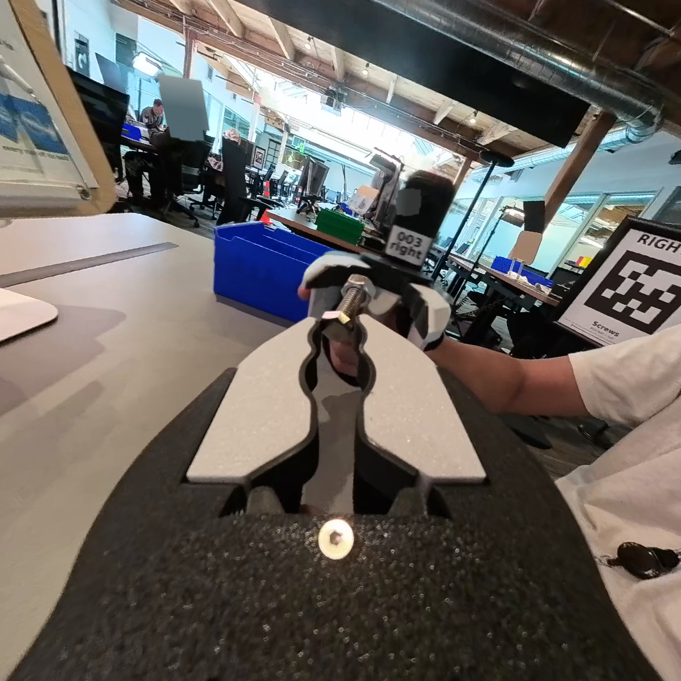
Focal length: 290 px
<question>The spot at [438, 317] or the spot at [112, 74], farther from camera?</question>
<answer>spot at [112, 74]</answer>
<question>Looking at this photo, is the spot at [55, 585] farther from the camera than the spot at [627, 510]?</question>
<answer>No</answer>
<question>From the camera, how far is the spot at [295, 10], in cm? A rough figure will do. Number only.</question>
<answer>320</answer>
